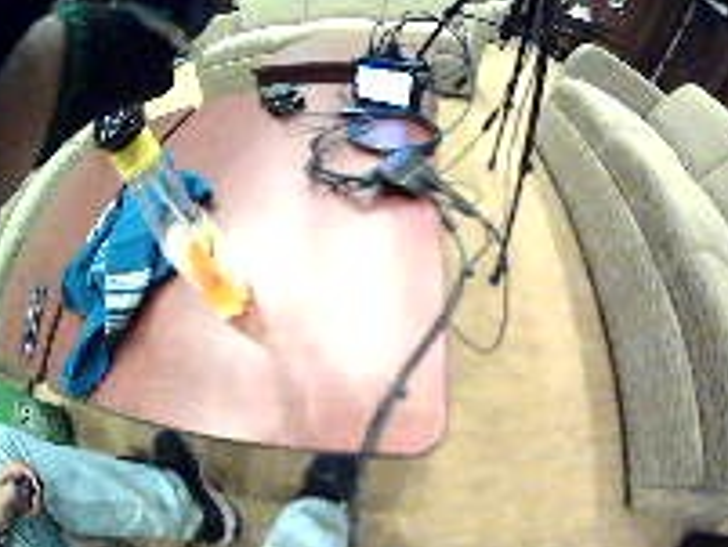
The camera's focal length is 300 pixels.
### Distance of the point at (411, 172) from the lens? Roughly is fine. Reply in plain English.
From where the picture was taken, the point at (411, 172) is about 38 cm away.

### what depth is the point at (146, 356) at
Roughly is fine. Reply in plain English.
The distance from the camera to the point at (146, 356) comes out to 27 cm.

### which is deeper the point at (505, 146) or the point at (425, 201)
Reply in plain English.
When the point at (505, 146) and the point at (425, 201) are compared by camera distance, the farther is the point at (505, 146).

